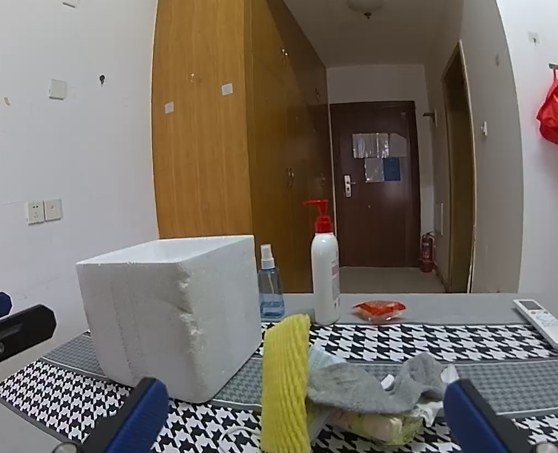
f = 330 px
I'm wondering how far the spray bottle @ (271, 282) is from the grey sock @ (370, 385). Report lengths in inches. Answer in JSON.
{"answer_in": 13.3}

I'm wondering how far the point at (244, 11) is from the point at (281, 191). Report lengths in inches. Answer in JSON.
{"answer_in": 45.5}

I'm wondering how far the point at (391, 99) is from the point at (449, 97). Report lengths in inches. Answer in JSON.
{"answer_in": 50.8}

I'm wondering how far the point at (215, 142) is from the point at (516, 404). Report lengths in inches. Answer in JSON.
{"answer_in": 65.2}

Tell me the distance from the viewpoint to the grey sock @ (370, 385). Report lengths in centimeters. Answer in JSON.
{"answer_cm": 25.0}

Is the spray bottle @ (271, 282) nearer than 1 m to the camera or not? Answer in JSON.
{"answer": true}

